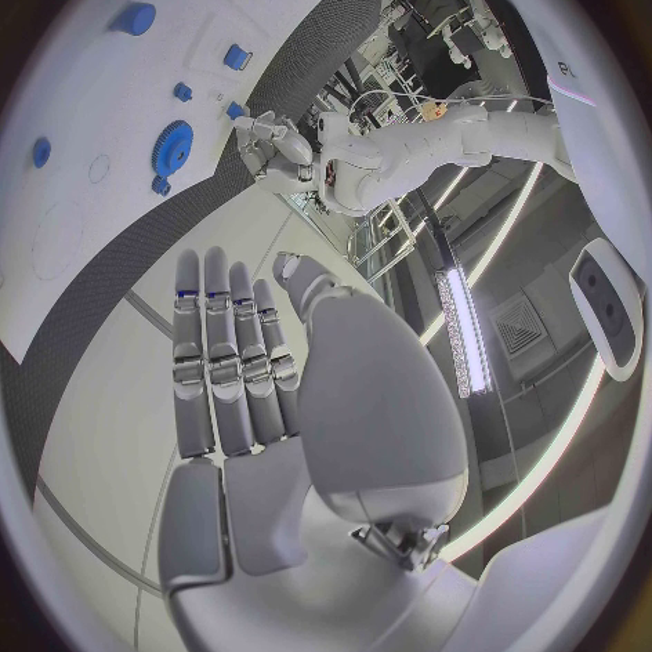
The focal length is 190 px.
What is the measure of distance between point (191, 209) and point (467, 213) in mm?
2771

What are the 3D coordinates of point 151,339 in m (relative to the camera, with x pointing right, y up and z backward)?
(-0.608, -0.039, -0.476)

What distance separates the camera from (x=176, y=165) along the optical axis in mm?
158

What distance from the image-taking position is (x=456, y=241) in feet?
6.273

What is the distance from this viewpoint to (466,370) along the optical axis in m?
0.490

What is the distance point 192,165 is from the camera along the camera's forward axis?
0.205 metres

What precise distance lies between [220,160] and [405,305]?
2.157 metres

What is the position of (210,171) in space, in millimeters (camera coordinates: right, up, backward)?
(-225, 243, -274)

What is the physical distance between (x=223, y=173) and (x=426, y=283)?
2175 mm

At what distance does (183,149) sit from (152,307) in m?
0.550

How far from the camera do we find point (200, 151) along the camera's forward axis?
7.89 inches

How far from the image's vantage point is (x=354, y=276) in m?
1.260

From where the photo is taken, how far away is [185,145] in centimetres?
15.2

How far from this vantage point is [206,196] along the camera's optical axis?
0.330 metres

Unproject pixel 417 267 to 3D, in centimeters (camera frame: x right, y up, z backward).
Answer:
(114.6, 57.9, -211.9)

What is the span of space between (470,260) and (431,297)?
58.9 cm

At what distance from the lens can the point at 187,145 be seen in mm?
155
